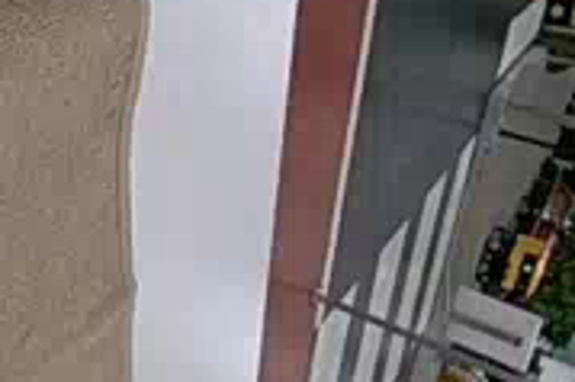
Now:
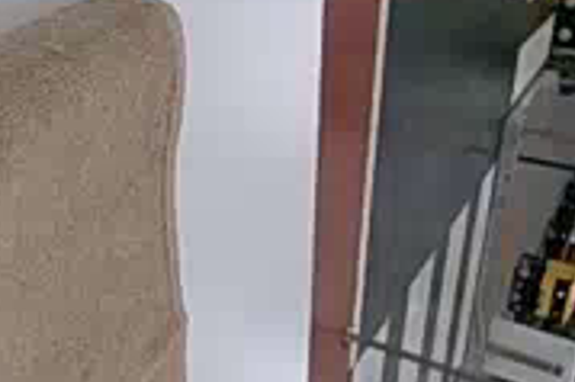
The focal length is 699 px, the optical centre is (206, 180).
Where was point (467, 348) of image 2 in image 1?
[431, 315]
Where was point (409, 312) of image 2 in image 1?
[378, 277]
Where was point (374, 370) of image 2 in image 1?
[338, 331]
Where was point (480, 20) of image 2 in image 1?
out of view
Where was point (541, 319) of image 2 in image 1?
[506, 291]
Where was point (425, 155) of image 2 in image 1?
[407, 123]
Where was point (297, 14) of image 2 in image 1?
out of view
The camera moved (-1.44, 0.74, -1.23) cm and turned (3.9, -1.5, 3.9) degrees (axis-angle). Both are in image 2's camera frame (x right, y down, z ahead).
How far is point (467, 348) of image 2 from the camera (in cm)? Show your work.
In image 1: (431, 315)
Lens distortion: small
Without the rotation = (431, 315) rotated by (-3.9, 1.5, -3.9) degrees = (465, 350)
Shift in x = 465 − 467 = -2 px, too small to triangulate
Depth ≈ 715.3 cm
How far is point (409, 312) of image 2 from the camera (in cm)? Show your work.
In image 1: (378, 277)
Lens distortion: small
Without the rotation = (378, 277) rotated by (-3.9, 1.5, -3.9) degrees = (408, 314)
Shift in y = 314 − 312 = 2 px, too small to triangulate
Depth ≈ 481.1 cm
